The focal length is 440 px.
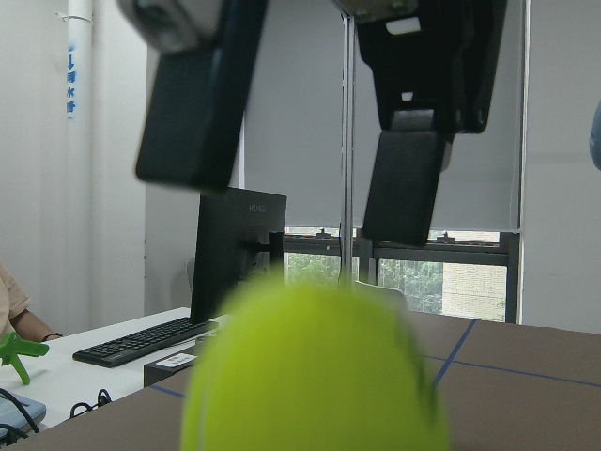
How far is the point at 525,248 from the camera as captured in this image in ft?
7.233

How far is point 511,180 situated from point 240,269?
1734 millimetres

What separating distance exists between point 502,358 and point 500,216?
1.607m

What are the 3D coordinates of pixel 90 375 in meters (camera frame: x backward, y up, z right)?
(-1.003, -0.341, -0.484)

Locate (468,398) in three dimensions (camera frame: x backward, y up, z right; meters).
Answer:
(-0.682, -0.269, 0.262)

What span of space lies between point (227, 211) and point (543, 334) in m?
0.815

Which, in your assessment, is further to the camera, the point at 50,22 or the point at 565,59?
the point at 50,22

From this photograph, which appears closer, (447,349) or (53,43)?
(447,349)

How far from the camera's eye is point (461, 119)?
0.839 ft

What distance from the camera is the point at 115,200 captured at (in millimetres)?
2275

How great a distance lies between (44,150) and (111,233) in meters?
0.625

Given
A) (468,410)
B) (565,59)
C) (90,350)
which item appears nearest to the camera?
(468,410)

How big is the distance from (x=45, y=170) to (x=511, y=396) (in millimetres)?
2513

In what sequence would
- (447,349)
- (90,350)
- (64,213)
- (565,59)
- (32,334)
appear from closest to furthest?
(447,349) < (90,350) < (32,334) < (565,59) < (64,213)

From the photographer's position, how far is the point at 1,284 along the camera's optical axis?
146.1 cm

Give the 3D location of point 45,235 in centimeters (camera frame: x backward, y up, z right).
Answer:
(-241.4, -4.4, -141.5)

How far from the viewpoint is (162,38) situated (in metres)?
0.192

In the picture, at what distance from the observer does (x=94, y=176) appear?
7.603 feet

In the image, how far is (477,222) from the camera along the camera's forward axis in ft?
7.743

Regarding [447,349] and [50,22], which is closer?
[447,349]

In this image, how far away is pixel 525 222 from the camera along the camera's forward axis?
220.1cm

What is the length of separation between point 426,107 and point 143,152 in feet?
0.516

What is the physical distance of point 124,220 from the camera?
2254 millimetres
